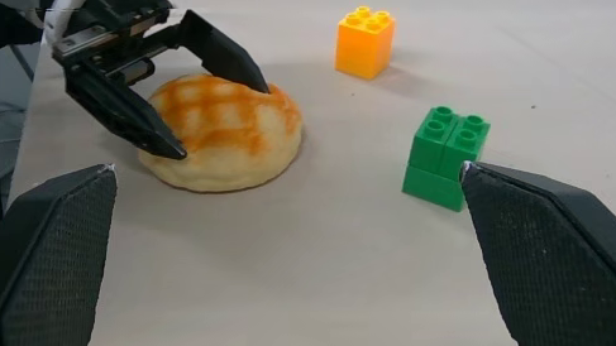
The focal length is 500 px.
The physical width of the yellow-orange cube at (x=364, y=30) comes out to 4 cm.
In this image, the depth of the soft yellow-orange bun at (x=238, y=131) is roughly 26 cm.
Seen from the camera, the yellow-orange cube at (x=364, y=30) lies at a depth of 34 cm.
